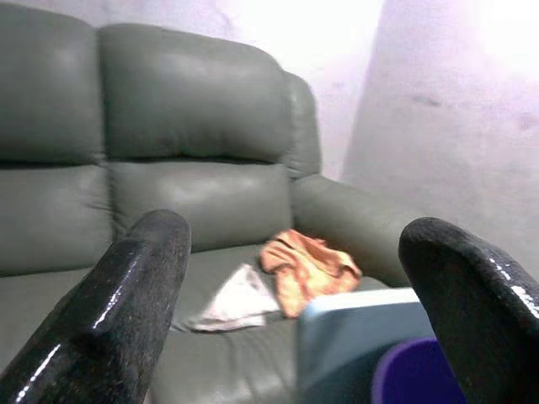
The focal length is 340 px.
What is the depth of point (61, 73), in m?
0.777
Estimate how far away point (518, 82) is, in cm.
102.2
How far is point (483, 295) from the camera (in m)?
0.068
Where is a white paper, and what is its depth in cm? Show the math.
Location: (237, 300)
Opposite edges: (215, 291), (251, 327)
Apparent size = √((251 − 215)² + (327 − 291)²) = 51 px
Real size ≈ 11.2 cm
Distance = focal length × real size ÷ apparent size = 340 × 11.2 ÷ 51 = 74.7 cm
